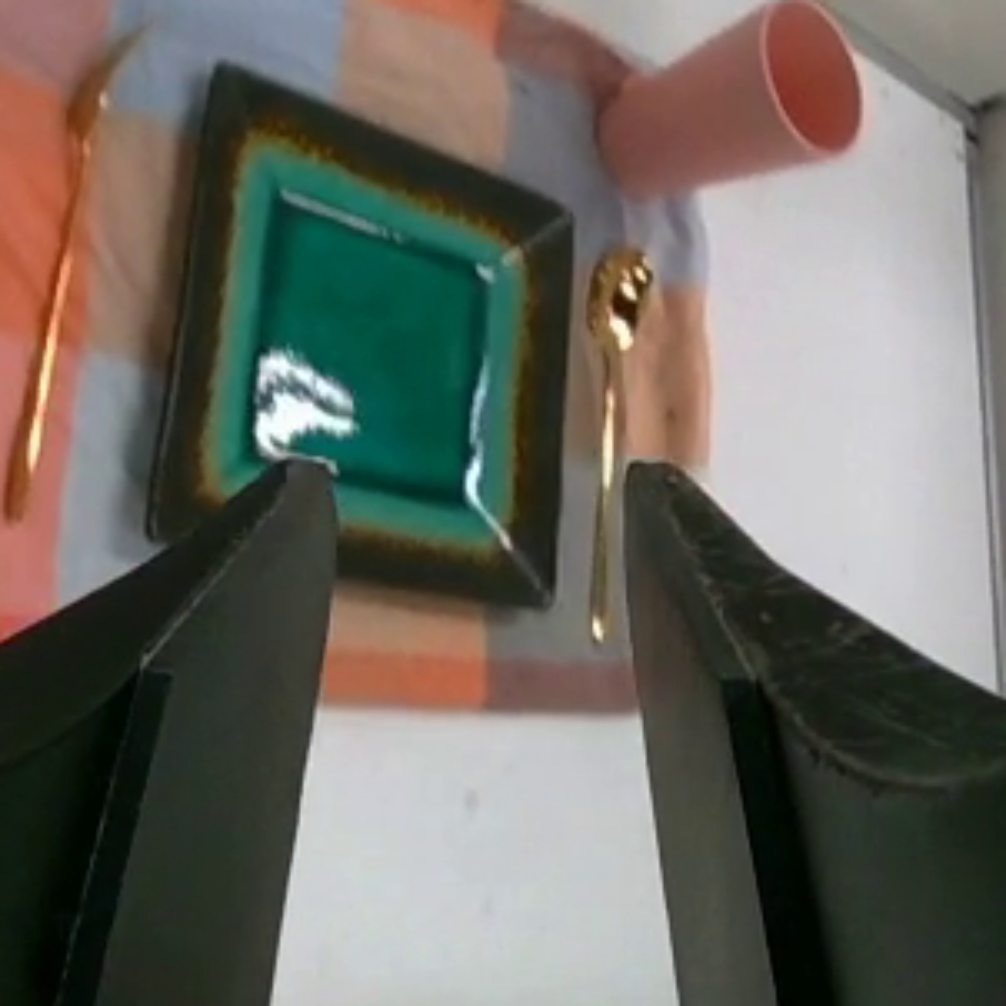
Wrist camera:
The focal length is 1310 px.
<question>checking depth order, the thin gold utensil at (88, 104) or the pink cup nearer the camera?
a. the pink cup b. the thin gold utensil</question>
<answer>b</answer>
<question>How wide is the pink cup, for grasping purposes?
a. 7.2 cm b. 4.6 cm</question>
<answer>a</answer>
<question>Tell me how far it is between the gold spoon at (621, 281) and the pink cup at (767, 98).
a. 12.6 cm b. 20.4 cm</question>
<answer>a</answer>
